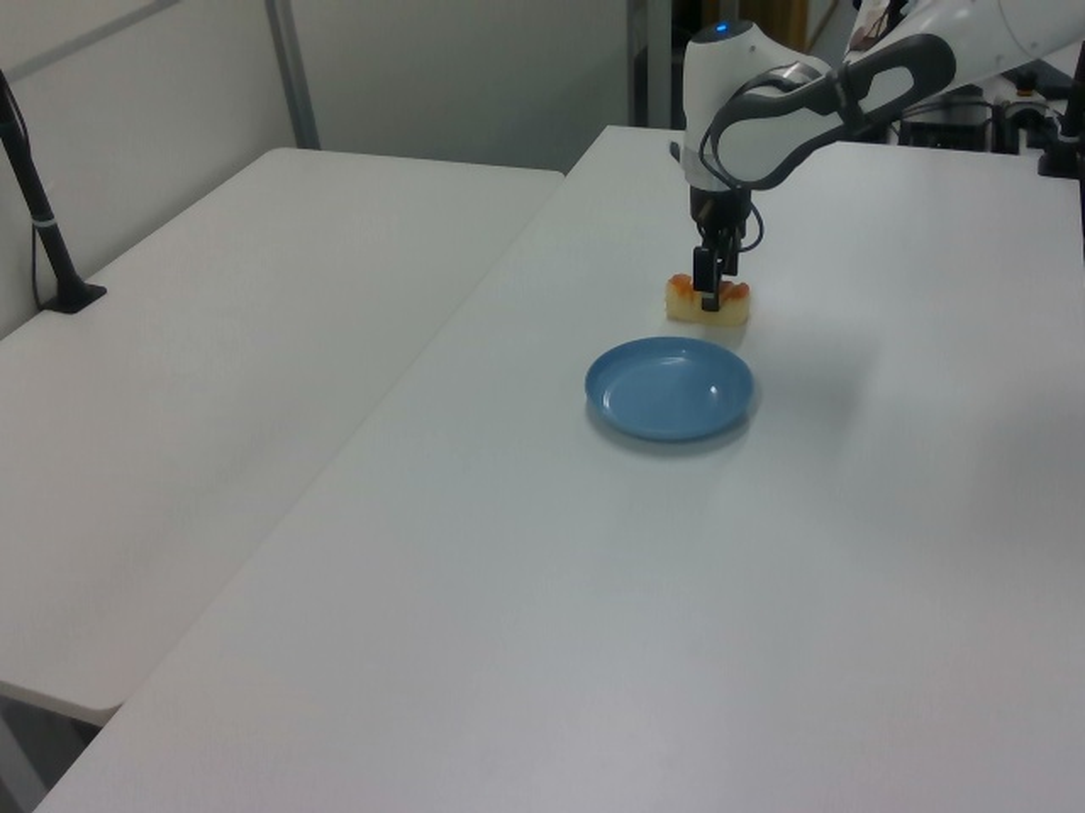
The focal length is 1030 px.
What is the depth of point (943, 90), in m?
0.977
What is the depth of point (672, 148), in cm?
129.4
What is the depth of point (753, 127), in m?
1.058
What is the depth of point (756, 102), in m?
1.060
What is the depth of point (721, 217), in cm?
125.8
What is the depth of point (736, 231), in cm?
131.1
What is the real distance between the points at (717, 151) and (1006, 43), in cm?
28.9
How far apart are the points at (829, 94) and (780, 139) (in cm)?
6.6
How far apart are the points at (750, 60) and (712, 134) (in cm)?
10.1
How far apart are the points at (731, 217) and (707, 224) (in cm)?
3.0
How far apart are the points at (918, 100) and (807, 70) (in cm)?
17.0
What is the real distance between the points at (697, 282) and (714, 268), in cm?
2.9
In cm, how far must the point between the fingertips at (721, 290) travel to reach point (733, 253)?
5.3
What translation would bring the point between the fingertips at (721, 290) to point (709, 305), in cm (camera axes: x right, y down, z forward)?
-2.3, 2.4, -4.2
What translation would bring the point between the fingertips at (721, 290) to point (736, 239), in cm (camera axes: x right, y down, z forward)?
1.4, -6.2, -3.4
